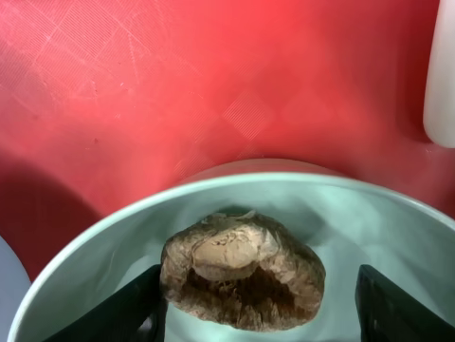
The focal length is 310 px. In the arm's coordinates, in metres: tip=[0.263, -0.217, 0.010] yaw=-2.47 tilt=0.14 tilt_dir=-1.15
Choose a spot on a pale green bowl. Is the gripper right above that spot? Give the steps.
Pale green bowl: at (362, 224)
Where the gripper would land: (261, 281)
Gap right in the image ≈ 0.034 m
Gap up in the image ≈ 0.012 m
Image right, in the arm's axes = (cos(yaw), sin(yaw)) = (cos(-2.47), sin(-2.47)) = (-0.783, -0.622)
Image up, in the arm's axes = (-sin(yaw), cos(yaw)) = (0.622, -0.783)
Move = gap right × image right + gap up × image up = 0.034 × (-0.783, -0.622) + 0.012 × (0.622, -0.783) = (-0.019, -0.031) m
New position = tip + move = (0.263, -0.217) + (-0.019, -0.031) = (0.244, -0.248) m
Distance to move = √((-0.019)² + (-0.031)²) = 0.036 m
Lined up (within 0.02 m)? 0.036 ≥ 0.02, so no
